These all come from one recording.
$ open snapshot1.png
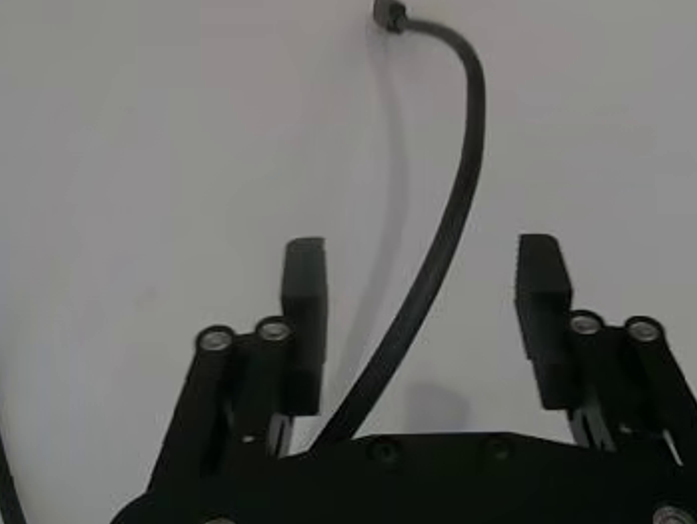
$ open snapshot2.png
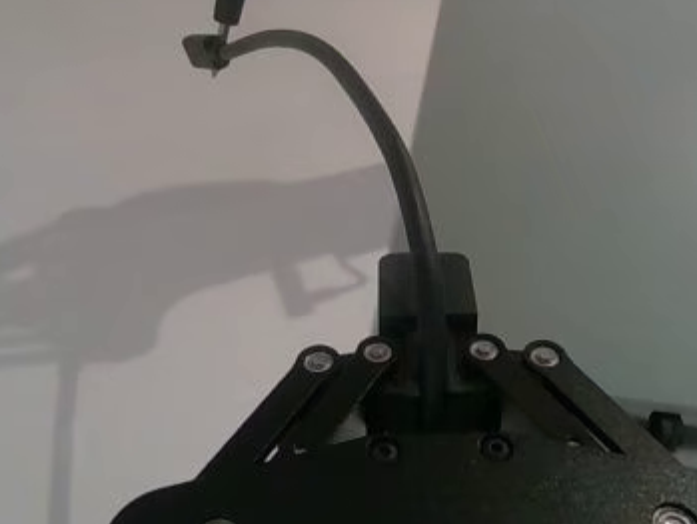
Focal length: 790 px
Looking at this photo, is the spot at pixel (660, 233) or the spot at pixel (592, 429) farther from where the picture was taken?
The spot at pixel (660, 233)
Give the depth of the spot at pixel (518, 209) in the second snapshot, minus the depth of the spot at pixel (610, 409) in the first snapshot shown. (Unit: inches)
35.7 inches
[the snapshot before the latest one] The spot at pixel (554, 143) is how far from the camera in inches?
10.7 inches
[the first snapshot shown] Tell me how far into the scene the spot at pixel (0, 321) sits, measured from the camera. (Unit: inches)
11.0 inches
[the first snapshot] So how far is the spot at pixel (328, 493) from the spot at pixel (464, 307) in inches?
5.4 inches
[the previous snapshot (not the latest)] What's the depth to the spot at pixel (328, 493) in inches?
4.4 inches
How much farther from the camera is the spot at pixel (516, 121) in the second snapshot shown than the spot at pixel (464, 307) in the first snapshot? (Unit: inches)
28.7 inches
